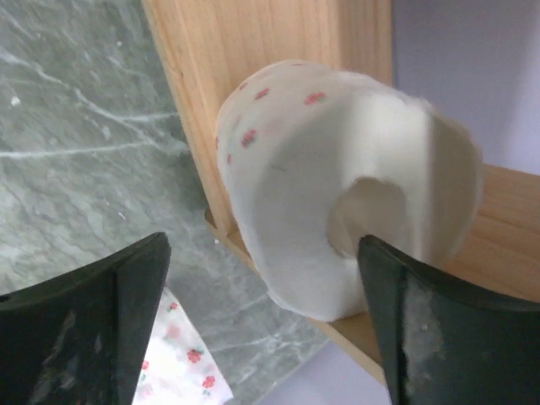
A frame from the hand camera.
the printed white roll located at (332, 158) sideways distance from gripper: 26 mm right.
gripper approach offset of the printed white roll located at (332, 158): 16 mm.
